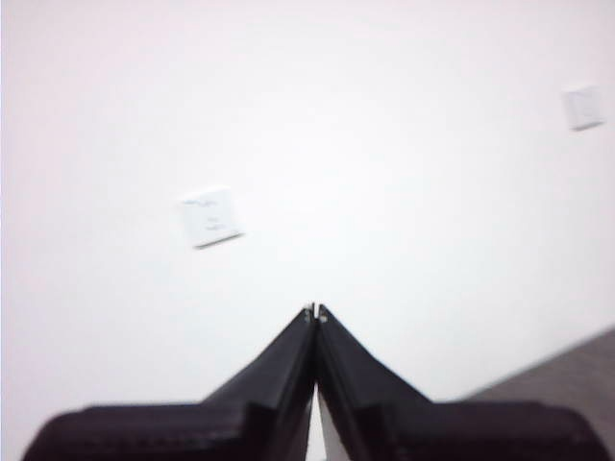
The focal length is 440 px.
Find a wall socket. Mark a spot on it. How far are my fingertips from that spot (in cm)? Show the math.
Where the fingertips would meet: at (318, 336), depth ≈ 12.3 cm
Wall socket: at (209, 216), depth ≈ 78.1 cm
Ahead = object depth - fingertip depth = 78.1 - 12.3 = 65.8 cm
Right of the fingertips ≈ -18.9 cm
Down from the fingertips ≈ -5.6 cm
Straight-line distance = √(ahead² + right² + down²) = √(65.8² + (-18.9)² + (-5.6)²) = 68.7 cm
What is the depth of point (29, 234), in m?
0.72
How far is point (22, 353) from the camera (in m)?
0.72
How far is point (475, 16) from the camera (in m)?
0.89
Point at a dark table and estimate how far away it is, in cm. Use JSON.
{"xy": [567, 369], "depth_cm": 90.0}
